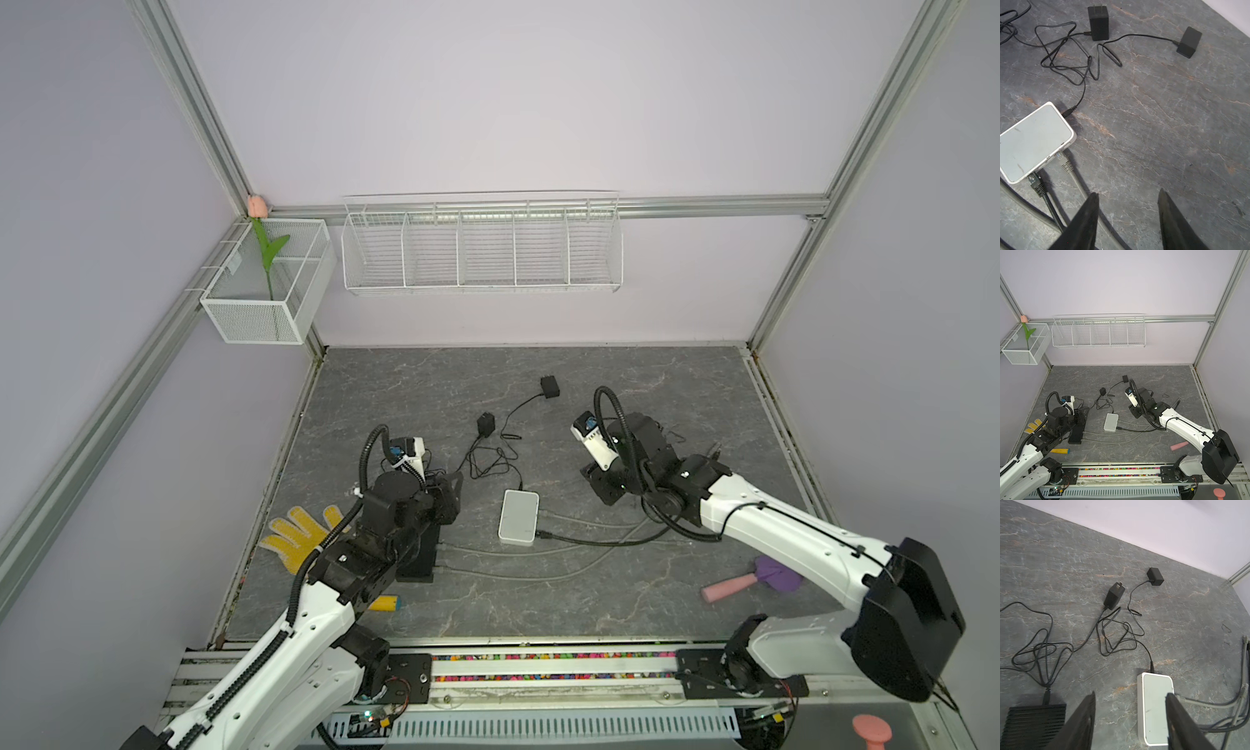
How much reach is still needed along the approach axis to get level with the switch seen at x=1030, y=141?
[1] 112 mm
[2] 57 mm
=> [1] 112 mm
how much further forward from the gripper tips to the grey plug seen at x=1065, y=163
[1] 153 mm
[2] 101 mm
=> [2] 101 mm
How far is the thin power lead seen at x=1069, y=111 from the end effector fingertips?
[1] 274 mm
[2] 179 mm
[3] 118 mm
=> [2] 179 mm
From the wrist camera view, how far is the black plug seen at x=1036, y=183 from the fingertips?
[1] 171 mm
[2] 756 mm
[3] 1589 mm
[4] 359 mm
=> [1] 171 mm
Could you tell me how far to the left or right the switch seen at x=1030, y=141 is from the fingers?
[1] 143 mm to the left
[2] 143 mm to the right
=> [1] 143 mm to the left
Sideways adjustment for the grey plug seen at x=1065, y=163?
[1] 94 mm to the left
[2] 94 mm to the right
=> [1] 94 mm to the left
